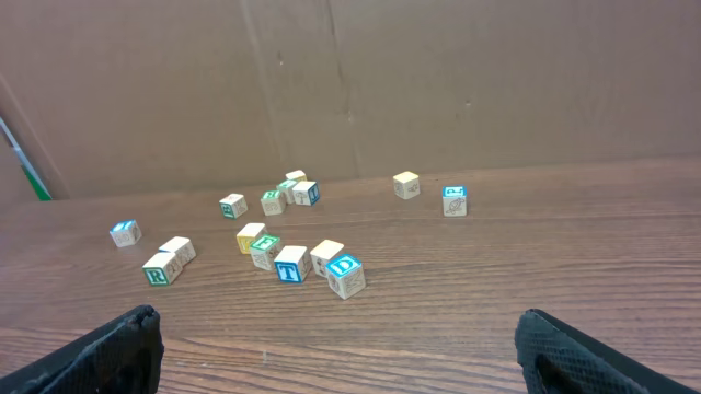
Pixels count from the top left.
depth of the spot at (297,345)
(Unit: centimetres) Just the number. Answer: 33
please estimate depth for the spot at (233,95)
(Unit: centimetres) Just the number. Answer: 65
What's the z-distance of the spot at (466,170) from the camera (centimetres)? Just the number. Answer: 61
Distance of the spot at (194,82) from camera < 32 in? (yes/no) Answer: yes
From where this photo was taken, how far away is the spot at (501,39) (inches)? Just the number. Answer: 20
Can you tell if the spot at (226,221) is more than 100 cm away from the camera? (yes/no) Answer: no
